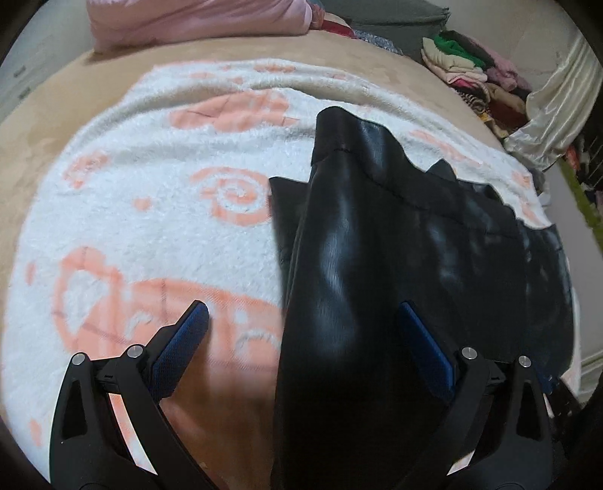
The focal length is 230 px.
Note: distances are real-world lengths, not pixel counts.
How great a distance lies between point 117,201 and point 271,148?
0.483 ft

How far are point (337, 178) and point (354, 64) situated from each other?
2.111 ft

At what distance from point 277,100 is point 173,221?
0.195m

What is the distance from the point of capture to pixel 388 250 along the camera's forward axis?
118 mm

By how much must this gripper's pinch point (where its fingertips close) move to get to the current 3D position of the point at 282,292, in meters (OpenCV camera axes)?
(-0.011, -0.003, 0.010)

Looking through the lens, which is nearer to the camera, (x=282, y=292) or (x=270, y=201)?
(x=282, y=292)

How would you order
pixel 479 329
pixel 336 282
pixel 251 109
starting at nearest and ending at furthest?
pixel 336 282 < pixel 479 329 < pixel 251 109

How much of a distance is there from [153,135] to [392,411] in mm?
286

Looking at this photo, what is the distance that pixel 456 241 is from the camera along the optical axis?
0.475 feet

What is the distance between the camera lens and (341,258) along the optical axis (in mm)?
97

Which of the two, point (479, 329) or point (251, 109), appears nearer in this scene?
point (479, 329)

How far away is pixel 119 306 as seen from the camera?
0.347 feet

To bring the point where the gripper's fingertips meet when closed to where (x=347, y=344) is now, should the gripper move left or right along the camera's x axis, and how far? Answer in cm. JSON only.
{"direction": "right", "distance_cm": 1.9}

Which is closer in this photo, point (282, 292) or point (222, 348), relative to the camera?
point (222, 348)

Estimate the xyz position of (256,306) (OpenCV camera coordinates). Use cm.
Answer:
(-2.6, 3.9, 13.1)

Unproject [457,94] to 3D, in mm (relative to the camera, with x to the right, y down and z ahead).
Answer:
(997, -931, 1006)

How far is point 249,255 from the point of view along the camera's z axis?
147mm

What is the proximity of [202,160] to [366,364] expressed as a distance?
0.628ft

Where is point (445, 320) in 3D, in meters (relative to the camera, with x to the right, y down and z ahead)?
(0.087, 0.048, 0.114)

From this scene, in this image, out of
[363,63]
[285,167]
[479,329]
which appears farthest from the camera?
[363,63]

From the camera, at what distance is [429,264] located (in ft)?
0.424

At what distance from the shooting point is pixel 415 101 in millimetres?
457

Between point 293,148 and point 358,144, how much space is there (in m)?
0.104

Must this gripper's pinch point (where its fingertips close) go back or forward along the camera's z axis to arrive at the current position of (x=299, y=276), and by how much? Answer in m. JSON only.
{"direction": "back", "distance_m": 0.033}

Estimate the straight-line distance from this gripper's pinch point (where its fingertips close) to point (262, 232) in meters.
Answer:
0.055

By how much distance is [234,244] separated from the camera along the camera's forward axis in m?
0.148

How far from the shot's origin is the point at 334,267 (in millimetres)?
96
